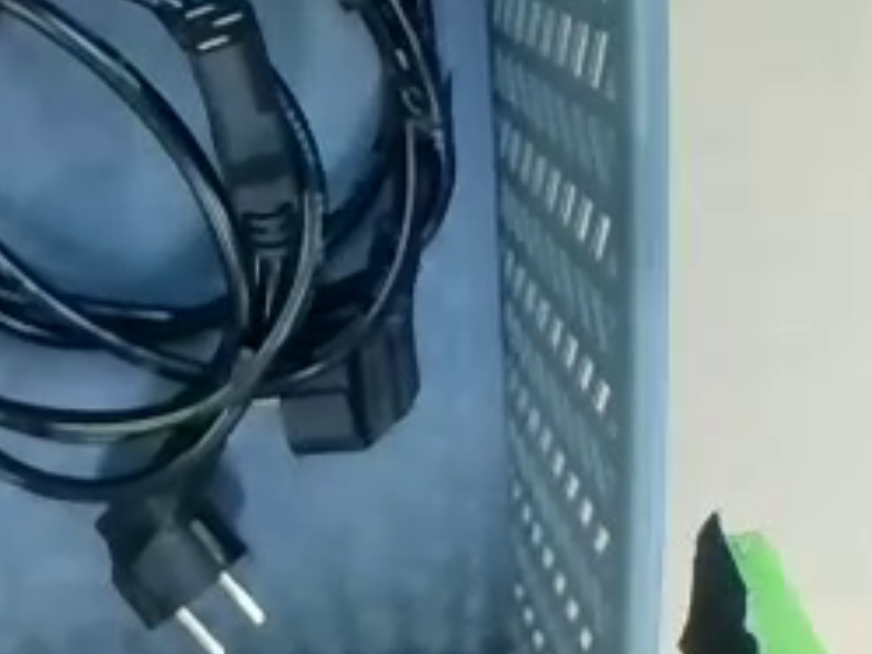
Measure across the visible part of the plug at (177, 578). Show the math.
True size ~ 3.5 cm
Edges: (124, 594), (235, 562)
Size in pixels = sqrt((235 - 124)**2 + (594 - 562)**2) = 116 px
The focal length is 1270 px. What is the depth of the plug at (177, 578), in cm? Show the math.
Depth = focal length * true size / size in pixels = 1270 * 3.5 / 116 = 38.3 cm
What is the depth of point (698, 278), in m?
0.366
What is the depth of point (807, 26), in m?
0.342
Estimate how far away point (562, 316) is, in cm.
28.5
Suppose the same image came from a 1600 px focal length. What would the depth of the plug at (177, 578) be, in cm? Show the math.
Depth = focal length * true size / size in pixels = 1600 * 3.5 / 116 = 48.3 cm
